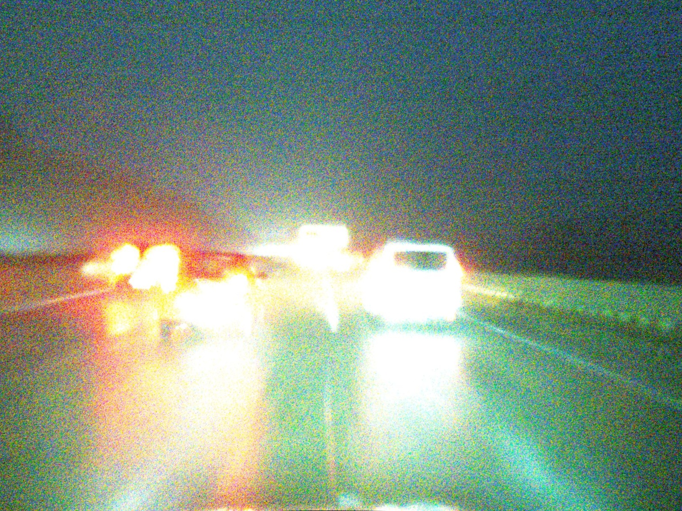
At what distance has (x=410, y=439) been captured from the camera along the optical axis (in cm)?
595

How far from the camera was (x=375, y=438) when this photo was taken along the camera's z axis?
19.8 feet

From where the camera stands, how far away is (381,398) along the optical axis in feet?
24.9

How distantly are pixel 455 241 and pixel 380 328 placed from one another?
2186mm

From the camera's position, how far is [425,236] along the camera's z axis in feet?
44.0

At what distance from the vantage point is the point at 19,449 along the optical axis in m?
5.30

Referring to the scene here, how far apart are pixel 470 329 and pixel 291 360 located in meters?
4.59

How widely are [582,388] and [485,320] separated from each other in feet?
15.8

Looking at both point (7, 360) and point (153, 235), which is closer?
point (7, 360)

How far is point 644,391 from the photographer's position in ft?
28.8

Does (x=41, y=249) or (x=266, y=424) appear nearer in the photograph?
(x=266, y=424)

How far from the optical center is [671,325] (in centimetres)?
1527

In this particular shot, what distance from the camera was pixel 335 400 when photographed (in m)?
7.47

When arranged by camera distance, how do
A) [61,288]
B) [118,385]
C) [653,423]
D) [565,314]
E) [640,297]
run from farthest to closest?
[61,288], [565,314], [640,297], [118,385], [653,423]

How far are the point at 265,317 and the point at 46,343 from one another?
3.58 metres

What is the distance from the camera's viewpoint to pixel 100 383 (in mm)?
7927

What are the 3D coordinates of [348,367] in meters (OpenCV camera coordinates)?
(0.11, 1.47, 9.45)

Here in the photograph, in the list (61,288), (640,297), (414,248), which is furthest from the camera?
(61,288)

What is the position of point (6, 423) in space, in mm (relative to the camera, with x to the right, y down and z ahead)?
(-2977, 1427, 6058)

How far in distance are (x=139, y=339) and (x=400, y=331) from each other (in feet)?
16.8

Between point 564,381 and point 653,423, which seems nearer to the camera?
point 653,423

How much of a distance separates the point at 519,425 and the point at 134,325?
245 inches

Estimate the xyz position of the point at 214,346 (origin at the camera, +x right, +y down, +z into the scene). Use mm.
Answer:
(-1939, 1331, 10489)
